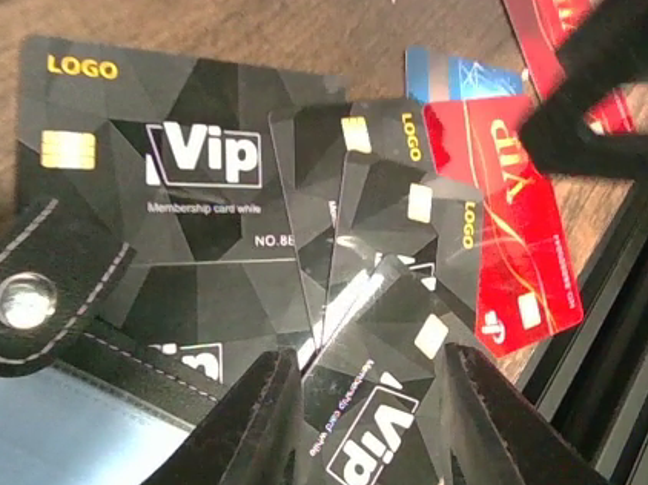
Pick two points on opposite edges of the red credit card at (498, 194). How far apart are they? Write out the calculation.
True span ≈ 8.6 cm
Edge pixels: (476, 100), (535, 343)
Apparent span = √((535 - 476)² + (343 - 100)²) = 250 px
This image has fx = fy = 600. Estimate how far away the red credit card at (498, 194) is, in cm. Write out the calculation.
Distance = focal length · true span / apparent span = 600 · 8.6 / 250 = 20.6 cm
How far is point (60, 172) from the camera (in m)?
0.136
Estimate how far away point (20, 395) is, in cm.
11.6
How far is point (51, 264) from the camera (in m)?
0.108
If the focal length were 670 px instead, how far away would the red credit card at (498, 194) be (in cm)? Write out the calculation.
Distance = focal length · true span / apparent span = 670 · 8.6 / 250 = 23.0 cm
